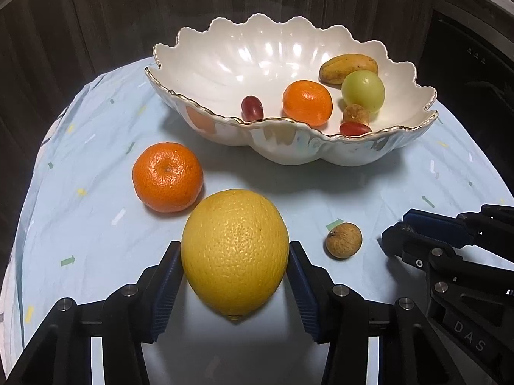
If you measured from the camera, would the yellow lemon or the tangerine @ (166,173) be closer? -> the yellow lemon
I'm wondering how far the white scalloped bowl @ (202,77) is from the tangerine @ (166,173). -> about 6.2 in
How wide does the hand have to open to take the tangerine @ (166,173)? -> about 1.8 in
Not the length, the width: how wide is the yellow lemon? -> about 2.0 in
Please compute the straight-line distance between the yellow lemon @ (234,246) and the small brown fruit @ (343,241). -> about 2.9 in
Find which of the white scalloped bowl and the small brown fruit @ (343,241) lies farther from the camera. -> the white scalloped bowl
